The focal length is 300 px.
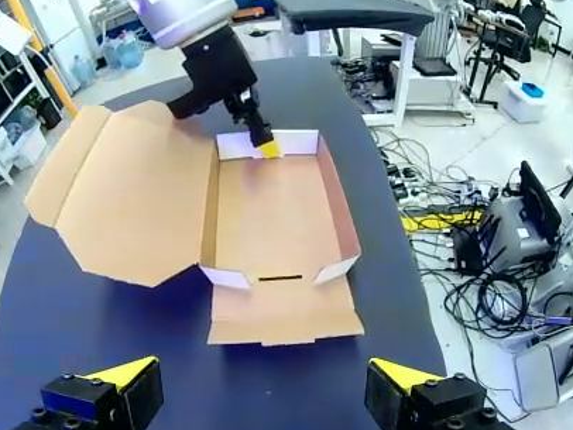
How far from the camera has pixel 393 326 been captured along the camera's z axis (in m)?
0.280

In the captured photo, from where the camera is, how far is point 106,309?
0.316m

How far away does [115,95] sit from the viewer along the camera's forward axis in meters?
2.617

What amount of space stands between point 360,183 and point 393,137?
55.51 inches

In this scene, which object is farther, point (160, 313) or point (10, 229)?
point (10, 229)

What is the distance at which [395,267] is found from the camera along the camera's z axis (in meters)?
0.322

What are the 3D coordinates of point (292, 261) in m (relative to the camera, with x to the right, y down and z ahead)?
(0.007, 0.051, 0.323)

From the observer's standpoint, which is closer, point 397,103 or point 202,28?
point 202,28

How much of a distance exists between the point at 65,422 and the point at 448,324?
1092mm

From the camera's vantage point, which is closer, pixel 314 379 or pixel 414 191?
pixel 314 379

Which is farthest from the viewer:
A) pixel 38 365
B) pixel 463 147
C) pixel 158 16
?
pixel 463 147

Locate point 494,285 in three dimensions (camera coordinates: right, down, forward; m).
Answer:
(0.800, 0.235, 0.912)

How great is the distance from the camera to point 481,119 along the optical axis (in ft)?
5.801

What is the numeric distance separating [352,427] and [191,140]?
36.6cm

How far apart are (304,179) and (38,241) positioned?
1.580ft

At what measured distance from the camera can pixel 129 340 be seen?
289 millimetres

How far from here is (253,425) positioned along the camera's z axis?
0.229 metres

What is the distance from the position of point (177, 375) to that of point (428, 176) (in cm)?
149.4

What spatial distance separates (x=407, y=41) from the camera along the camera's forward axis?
48.72 inches

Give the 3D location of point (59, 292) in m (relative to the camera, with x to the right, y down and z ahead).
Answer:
(-0.334, 0.104, 0.337)

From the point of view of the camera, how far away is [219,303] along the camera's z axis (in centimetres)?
28.4

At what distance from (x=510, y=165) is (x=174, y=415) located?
2050mm

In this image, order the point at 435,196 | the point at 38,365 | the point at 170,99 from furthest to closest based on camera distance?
the point at 435,196
the point at 170,99
the point at 38,365
